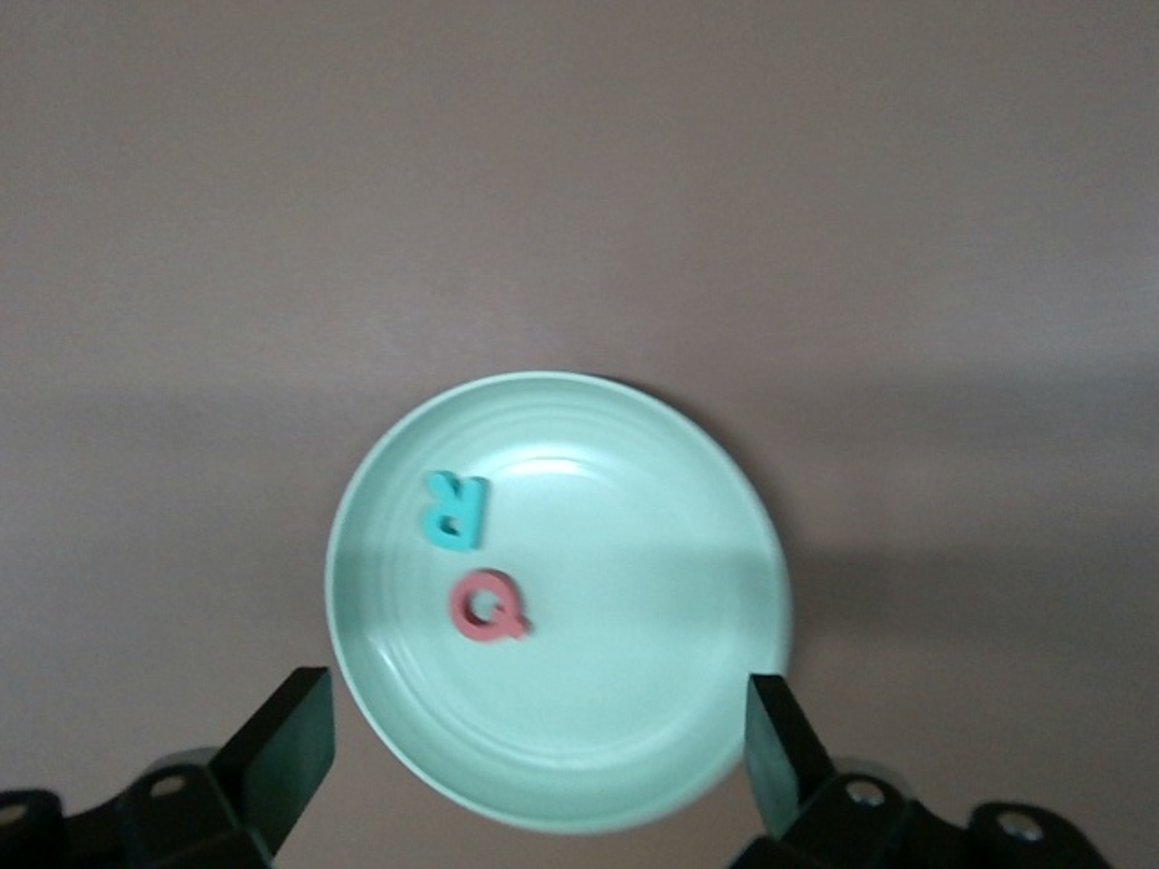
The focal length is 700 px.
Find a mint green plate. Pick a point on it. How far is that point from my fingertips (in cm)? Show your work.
Where the fingertips would meet: pixel (541, 707), depth ≈ 16.4 cm
Mint green plate: pixel (593, 723), depth ≈ 31.6 cm
Ahead = object depth − fingertip depth = 31.6 − 16.4 = 15.2 cm
Right of the fingertips ≈ 1.4 cm
Down from the fingertips ≈ 6.5 cm
Distance = √(ahead² + right² + down²) = √(15.2² + 1.4² + 6.5²) = 16.6 cm
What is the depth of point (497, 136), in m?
0.31
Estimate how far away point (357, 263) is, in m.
0.33
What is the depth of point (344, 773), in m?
0.35
